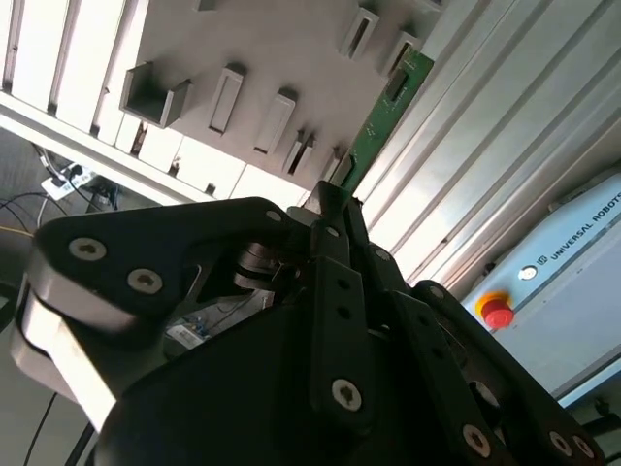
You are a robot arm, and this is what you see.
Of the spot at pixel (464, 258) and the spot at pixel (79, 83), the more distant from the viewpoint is the spot at pixel (464, 258).
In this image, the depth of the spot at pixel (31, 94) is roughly 34.4 cm.
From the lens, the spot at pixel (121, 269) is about 7.4 cm away.
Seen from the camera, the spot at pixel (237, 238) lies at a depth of 10.3 cm.
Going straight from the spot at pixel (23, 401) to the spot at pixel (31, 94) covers 156.1 cm.
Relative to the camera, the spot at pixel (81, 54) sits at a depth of 32.5 cm.
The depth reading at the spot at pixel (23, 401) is 142.8 cm.
